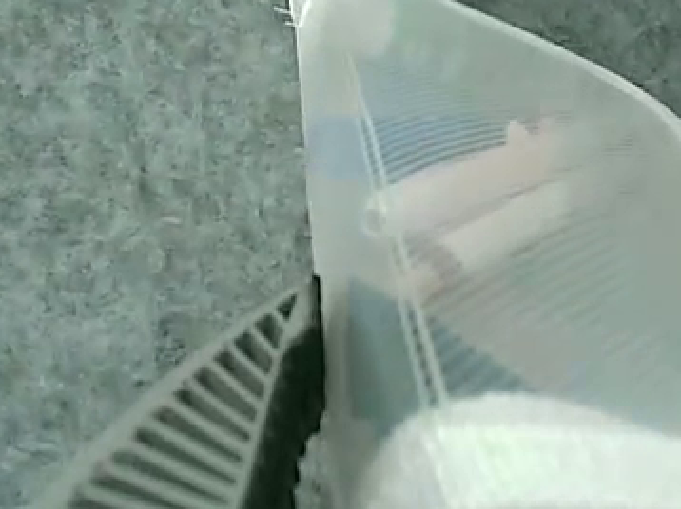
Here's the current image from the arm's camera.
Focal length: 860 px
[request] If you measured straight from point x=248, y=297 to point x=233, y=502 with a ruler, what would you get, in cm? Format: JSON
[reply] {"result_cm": 16.9}
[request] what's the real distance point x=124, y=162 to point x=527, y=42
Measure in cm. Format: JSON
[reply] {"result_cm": 12.2}
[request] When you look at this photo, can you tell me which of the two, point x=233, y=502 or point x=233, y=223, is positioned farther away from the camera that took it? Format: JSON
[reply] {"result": "point x=233, y=223"}
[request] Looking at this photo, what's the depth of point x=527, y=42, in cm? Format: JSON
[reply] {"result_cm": 25.1}
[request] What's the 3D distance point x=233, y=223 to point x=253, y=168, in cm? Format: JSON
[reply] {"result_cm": 1.7}
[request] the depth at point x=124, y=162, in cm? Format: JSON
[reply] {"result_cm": 24.7}
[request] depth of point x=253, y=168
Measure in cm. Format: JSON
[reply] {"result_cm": 25.1}
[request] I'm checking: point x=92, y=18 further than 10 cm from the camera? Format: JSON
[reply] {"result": true}
